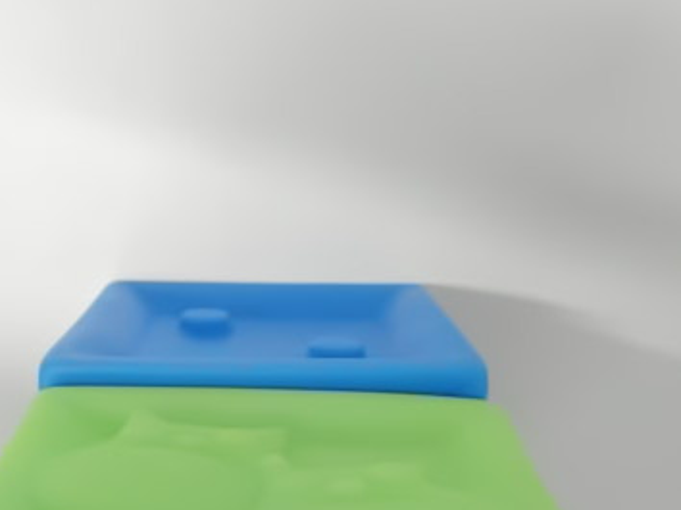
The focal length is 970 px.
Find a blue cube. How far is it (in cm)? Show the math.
Position in the image: (195, 335)
Endpoints: (67, 333), (469, 342)
Size in pixels = sqrt((469 - 67)^2 + (342 - 333)^2) = 402 px
Real size ≈ 5.1 cm
Depth = focal length * real size / size in pixels = 970 * 5.1 / 402 = 12.3 cm
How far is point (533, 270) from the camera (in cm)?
16.3
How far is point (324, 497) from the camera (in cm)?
8.6
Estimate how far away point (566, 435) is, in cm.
17.1
